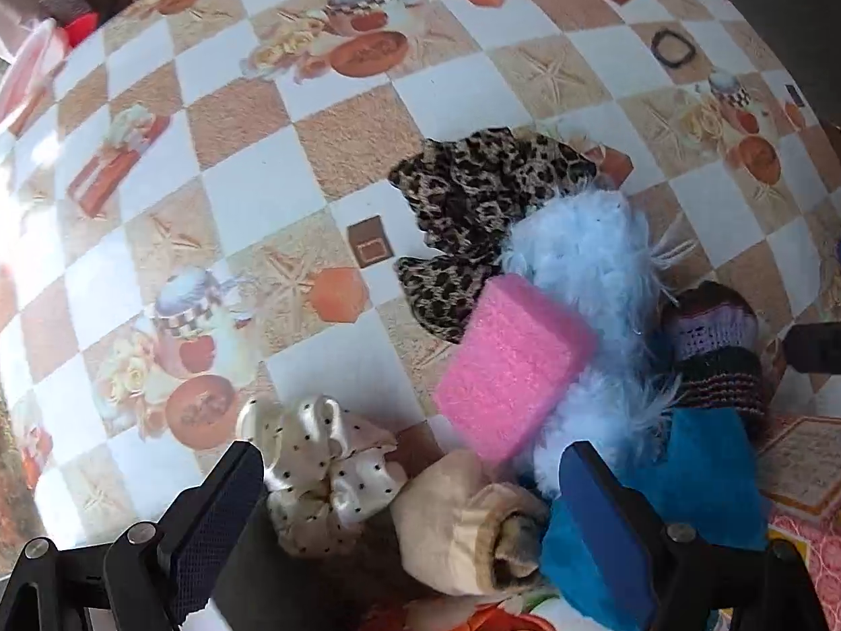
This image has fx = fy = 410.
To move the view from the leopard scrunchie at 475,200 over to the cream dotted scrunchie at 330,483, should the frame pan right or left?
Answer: Left.
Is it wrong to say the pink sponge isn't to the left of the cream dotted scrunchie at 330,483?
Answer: No.
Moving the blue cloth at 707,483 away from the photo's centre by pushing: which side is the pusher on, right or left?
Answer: Left.
